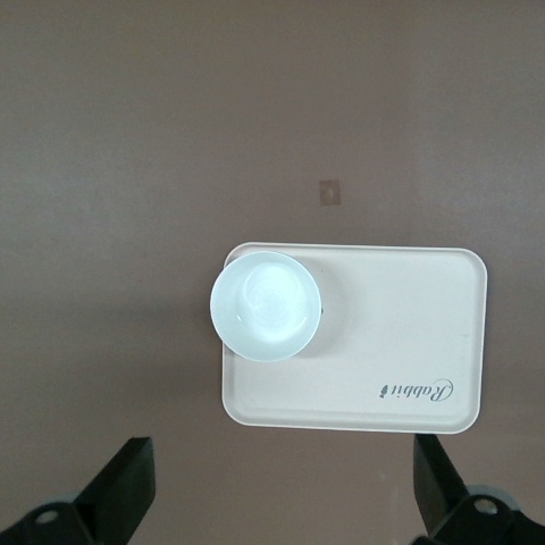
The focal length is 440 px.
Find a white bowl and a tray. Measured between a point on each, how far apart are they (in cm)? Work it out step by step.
White bowl: pixel (266, 305), depth ~ 50.8 cm
Tray: pixel (392, 358), depth ~ 52.2 cm
Difference across the image ~ 16.1 cm
Depth difference = 52.2 - 50.8 = 1.4 cm
Distance = sqrt(difference across the image**2 + depth difference**2) = sqrt(16.1**2 + 1.4**2) = 16.2 cm
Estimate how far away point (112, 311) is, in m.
0.534
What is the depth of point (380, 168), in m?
0.508
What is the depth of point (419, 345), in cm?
52.0
